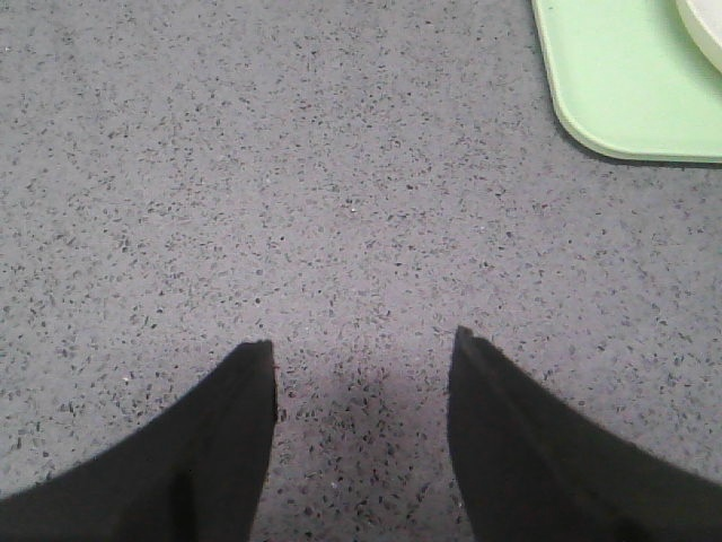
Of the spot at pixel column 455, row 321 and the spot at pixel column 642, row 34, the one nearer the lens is the spot at pixel column 455, row 321.
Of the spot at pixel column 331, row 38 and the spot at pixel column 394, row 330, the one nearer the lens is the spot at pixel column 394, row 330.
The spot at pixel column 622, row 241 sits 0.269 meters from the camera.
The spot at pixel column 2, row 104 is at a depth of 0.279 meters.
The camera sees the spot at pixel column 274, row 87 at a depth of 0.297 meters.
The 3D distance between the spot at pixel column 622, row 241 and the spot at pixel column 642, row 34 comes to 0.147 meters.
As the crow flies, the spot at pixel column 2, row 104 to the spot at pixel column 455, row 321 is 0.246 meters.
